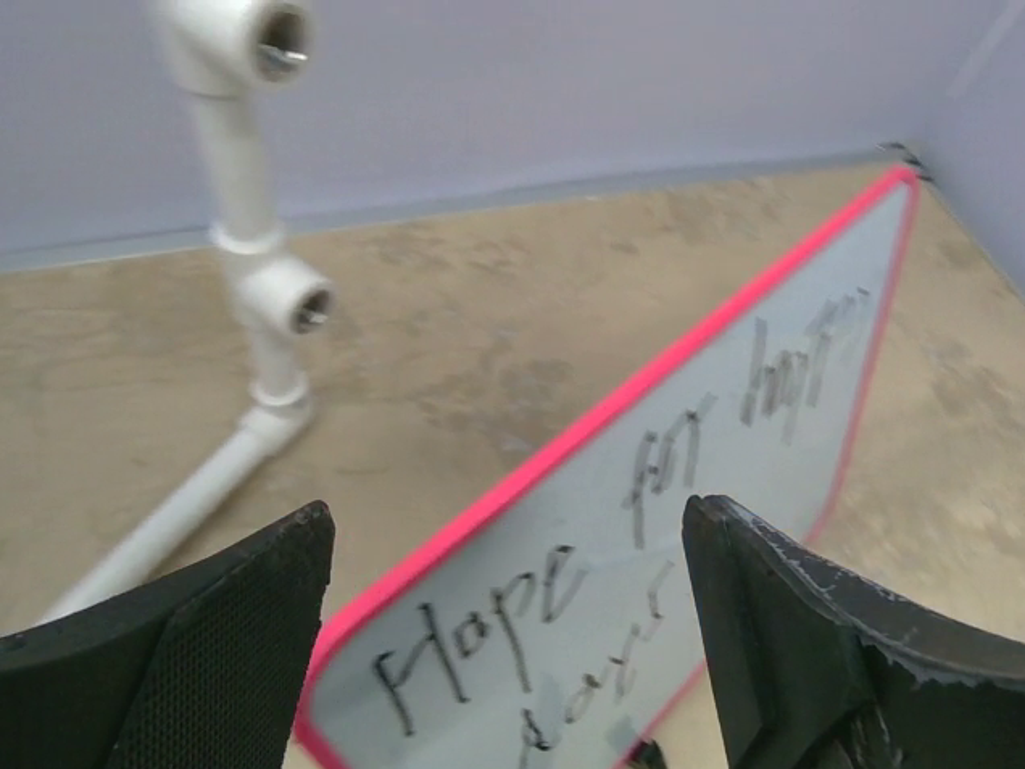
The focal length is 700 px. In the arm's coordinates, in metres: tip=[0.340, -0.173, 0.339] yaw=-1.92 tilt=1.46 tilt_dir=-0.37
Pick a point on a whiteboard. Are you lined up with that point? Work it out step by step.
Whiteboard: pixel (503, 665)
Going straight down, the gripper lands at: (488, 627)
Gap right in the picture ≈ 0.008 m
Gap up in the picture ≈ -0.004 m
Picture right, in the arm's axes = (cos(yaw), sin(yaw)) = (cos(-1.92), sin(-1.92)) = (-0.342, -0.940)
Picture up, in the arm's axes = (-sin(yaw), cos(yaw)) = (0.940, -0.342)
Move = gap right × picture right + gap up × picture up = 0.008 × (-0.342, -0.940) + (-0.004) × (0.940, -0.342) = (-0.006, -0.006) m
Target = tip + move = (0.340, -0.173) + (-0.006, -0.006) = (0.334, -0.179) m
Length of the move = √((-0.006)² + (-0.006)²) = 0.008 m
Lined up (within 0.02 m)? 0.008 < 0.02, so yes
